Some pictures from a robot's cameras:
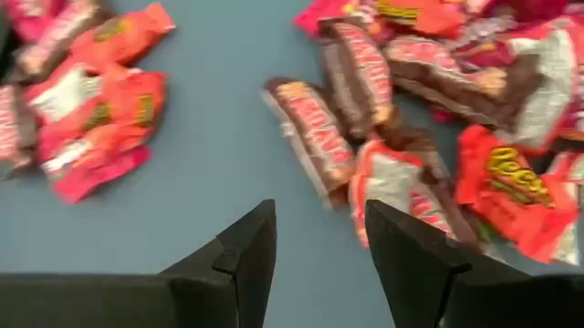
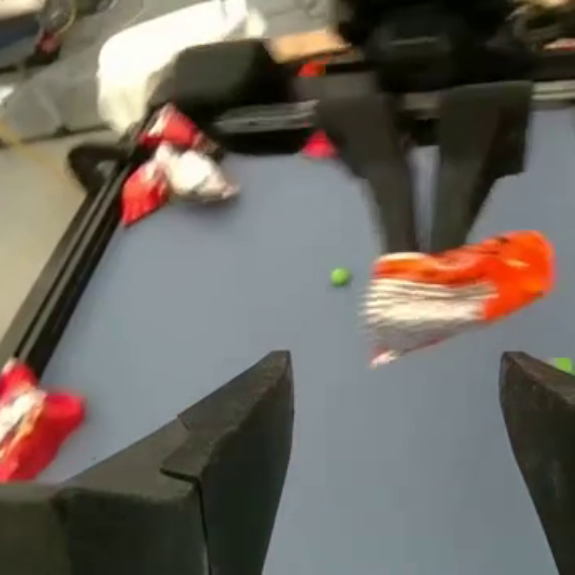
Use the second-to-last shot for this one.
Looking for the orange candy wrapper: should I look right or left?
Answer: left
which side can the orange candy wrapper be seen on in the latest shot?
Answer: right
